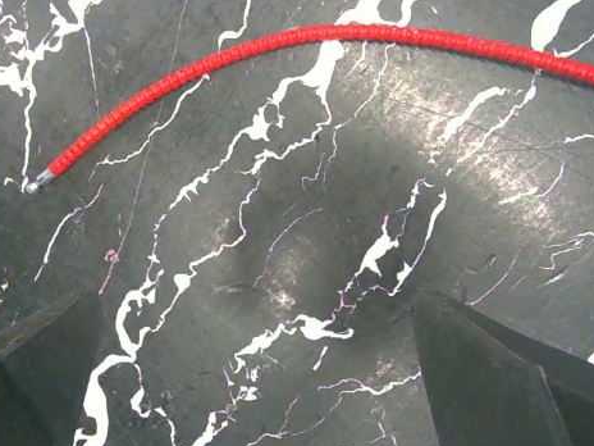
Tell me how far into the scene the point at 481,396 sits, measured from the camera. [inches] 4.1 inches
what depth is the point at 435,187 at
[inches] 8.1 inches
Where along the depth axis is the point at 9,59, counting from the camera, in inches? 8.8 inches
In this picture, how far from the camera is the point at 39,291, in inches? 9.3 inches
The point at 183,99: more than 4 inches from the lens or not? yes
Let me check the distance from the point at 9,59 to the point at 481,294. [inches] 8.3 inches
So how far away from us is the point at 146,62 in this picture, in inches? 8.5 inches
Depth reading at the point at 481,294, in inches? 8.2 inches
